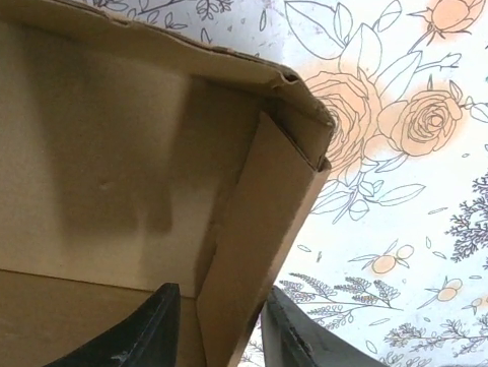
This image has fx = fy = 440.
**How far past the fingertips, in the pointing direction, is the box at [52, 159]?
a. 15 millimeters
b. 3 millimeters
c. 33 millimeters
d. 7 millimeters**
c.

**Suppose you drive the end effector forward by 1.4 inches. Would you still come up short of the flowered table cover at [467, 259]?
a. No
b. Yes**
b.

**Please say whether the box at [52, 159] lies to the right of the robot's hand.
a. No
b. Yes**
a.

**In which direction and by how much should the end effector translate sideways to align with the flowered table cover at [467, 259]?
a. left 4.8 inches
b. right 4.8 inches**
b.

